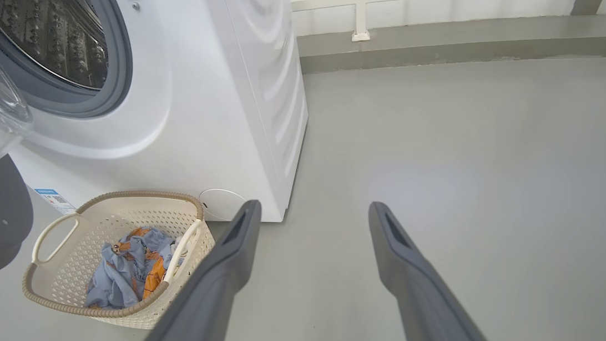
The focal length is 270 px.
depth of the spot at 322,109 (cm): 90
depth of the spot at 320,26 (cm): 112
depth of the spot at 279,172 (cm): 55
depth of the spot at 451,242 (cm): 50
